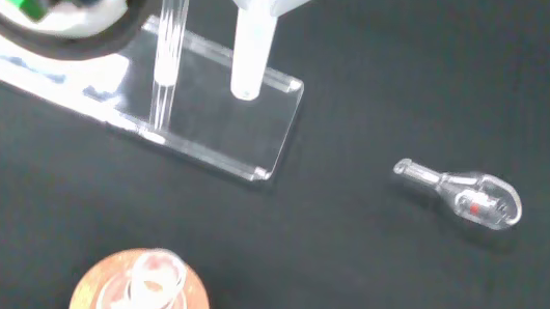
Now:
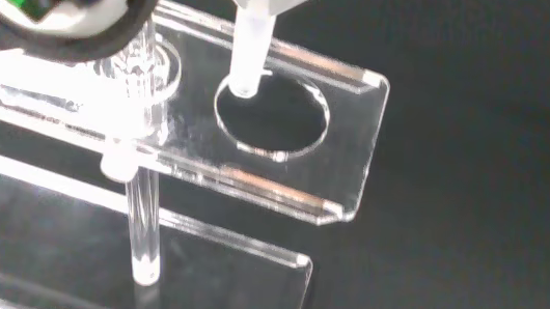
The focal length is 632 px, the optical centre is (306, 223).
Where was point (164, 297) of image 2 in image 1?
[177, 98]
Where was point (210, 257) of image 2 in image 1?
[216, 73]
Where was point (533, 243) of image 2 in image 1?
[484, 95]
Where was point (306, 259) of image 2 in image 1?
[298, 84]
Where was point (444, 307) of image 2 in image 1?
[407, 134]
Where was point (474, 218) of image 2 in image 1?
[438, 70]
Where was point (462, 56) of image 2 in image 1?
out of view
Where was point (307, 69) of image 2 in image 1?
out of view
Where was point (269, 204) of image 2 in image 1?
out of view
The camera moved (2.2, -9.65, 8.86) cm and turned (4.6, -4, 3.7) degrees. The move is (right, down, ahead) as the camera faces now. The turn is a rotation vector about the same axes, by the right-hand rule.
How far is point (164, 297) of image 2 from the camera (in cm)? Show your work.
Match in image 1: (177, 98)
Lens distortion: small
Without the rotation = (177, 98) rotated by (-4.6, 4, -3.7) degrees = (218, 158)
Shift in y = 158 - 297 = -139 px
Pixels from centre = 158 - 223 = -65 px
Depth = (focal length × move down - pixels from centre × move ahead) / shift = (632 × (-9.65) - (-65) × 8.86) / (-139) = (-6098.8 - (-575.9)) / (-139) = -5522.9 / (-139) = 39.7 cm
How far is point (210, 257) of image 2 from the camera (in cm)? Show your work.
Match in image 1: (216, 73)
Lens distortion: small
Without the rotation = (216, 73) rotated by (-4.6, 4, -3.7) degrees = (254, 131)
Shift in y = 131 - 257 = -126 px
Pixels from centre = 131 - 223 = -92 px
Depth = (focal length × move down - pixels from centre × move ahead) / shift = (632 × (-9.65) - (-92) × 8.86) / (-126) = (-6098.8 - (-815.12)) / (-126) = -5283.68 / (-126) = 41.9 cm
